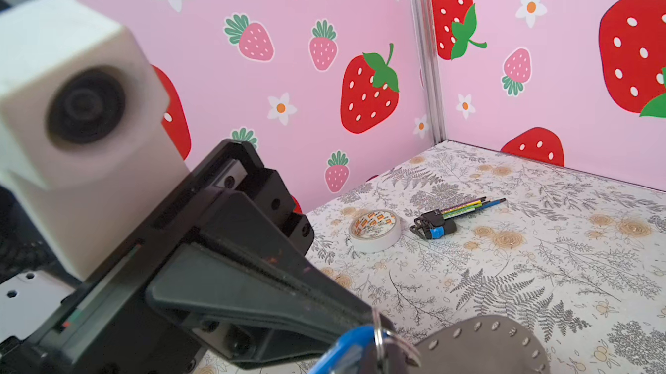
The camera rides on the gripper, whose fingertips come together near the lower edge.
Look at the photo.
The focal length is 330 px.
Question: Looking at the image, how far left or right of the fingertips is the blue tag at [345, 347]?
Answer: Left 0.010 m.

Question: how much further does the gripper need to advance to be level with the blue tag at [345, 347]
Answer: 0.006 m.

